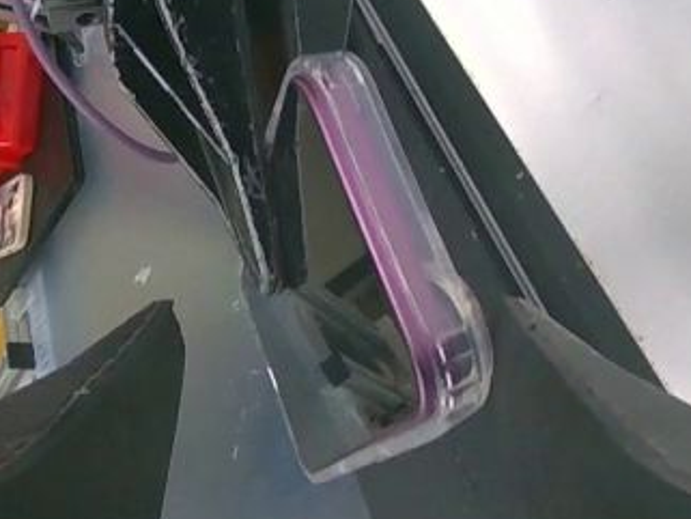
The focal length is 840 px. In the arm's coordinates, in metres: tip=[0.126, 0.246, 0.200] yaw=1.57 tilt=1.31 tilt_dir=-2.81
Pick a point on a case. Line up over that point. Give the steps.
Case: pixel (397, 240)
Going straight down, the gripper lands at: (381, 322)
Gap right in the picture ≈ 0.009 m
Gap up in the picture ≈ 0.013 m
Picture right, in the arm's axes = (cos(yaw), sin(yaw)) = (cos(1.57), sin(1.57)) = (0.001, 1.000)
Picture up, in the arm's axes = (-sin(yaw), cos(yaw)) = (-1.000, 0.001)
Move = gap right × picture right + gap up × picture up = 0.009 × (0.001, 1.000) + 0.013 × (-1.000, 0.001) = (-0.013, 0.009) m
New position = tip + move = (0.126, 0.246) + (-0.013, 0.009) = (0.113, 0.255) m
Distance to move = √((-0.013)² + 0.009²) = 0.016 m
Lined up already (within 0.02 m)? 0.016 < 0.02, so yes
